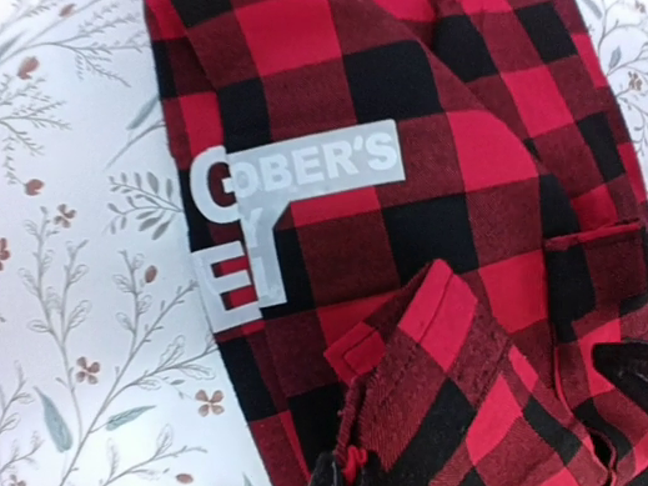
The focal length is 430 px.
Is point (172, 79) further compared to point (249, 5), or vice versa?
point (172, 79)

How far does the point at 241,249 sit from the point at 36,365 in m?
0.122

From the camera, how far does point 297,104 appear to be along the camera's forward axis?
0.602 feet

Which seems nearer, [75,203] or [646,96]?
[75,203]

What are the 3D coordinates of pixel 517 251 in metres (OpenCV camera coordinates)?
(0.091, 0.004, 0.187)

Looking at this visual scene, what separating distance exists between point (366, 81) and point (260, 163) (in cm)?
5.9

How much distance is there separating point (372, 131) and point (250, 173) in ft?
0.187

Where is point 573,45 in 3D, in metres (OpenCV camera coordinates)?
(0.151, -0.122, 0.210)

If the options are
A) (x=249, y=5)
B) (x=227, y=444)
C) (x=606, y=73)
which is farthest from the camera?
(x=606, y=73)

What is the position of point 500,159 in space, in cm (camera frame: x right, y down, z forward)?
(7.8, -3.8, 17.6)

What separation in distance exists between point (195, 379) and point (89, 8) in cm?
21.5

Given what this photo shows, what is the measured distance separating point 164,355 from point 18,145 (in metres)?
0.139

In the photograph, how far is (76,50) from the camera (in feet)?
0.640

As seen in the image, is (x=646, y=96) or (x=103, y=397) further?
(x=646, y=96)

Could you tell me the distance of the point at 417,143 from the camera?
174 mm

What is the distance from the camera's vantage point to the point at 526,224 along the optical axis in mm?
185

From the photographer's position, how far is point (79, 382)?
175 mm

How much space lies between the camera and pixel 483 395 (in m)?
0.124

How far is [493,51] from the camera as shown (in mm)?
201

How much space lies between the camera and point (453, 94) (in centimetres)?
17.5

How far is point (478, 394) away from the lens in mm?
122

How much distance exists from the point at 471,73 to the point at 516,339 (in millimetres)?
134

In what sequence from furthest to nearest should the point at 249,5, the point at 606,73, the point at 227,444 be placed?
the point at 606,73, the point at 227,444, the point at 249,5
